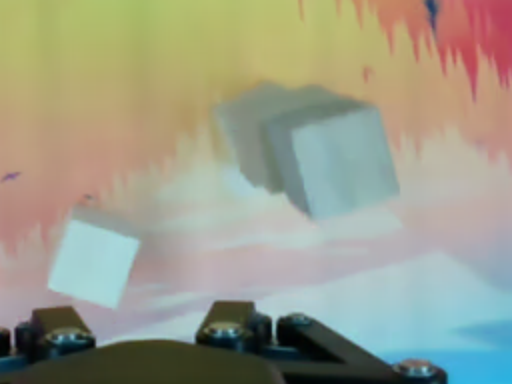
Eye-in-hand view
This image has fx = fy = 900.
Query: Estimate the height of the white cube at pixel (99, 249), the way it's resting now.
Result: 0.030 m
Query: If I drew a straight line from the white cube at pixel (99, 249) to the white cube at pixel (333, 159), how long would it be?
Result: 0.123 m
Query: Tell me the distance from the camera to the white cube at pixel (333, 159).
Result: 0.279 m
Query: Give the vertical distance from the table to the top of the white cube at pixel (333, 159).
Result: 0.119 m
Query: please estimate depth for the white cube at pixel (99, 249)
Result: 0.365 m
